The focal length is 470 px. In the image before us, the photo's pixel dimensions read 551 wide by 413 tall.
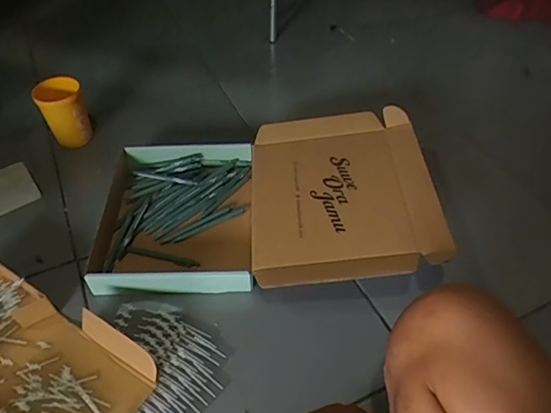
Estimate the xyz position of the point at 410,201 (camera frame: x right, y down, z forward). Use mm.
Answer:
(210, -7, 733)

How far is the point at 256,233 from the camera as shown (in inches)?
29.75

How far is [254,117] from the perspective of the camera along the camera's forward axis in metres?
1.51

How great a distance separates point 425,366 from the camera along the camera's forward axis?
435 millimetres

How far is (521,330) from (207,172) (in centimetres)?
60.3

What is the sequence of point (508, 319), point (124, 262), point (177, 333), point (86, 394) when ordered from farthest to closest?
1. point (124, 262)
2. point (177, 333)
3. point (86, 394)
4. point (508, 319)

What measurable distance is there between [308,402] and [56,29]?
130.0 centimetres

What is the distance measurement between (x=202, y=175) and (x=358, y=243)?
0.34 meters

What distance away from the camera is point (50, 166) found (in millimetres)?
937

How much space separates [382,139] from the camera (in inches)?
33.12

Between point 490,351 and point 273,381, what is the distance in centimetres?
37.0

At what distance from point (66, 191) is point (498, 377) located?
771mm

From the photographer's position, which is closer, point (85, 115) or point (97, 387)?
point (97, 387)

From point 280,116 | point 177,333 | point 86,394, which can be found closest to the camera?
point 86,394

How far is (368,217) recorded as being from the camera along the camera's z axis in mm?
741

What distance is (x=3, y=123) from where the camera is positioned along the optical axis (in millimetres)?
1041

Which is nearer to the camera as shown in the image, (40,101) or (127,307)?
(127,307)

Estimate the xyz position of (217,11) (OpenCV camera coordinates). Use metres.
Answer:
(-0.184, -0.621, 1.501)

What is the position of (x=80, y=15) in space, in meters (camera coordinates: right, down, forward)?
(-0.621, -0.607, 1.500)

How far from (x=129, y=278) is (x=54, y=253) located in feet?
0.57

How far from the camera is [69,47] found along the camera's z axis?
1266 millimetres

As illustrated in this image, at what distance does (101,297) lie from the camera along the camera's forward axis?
0.73 metres

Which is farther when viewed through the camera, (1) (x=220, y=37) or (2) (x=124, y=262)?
(1) (x=220, y=37)
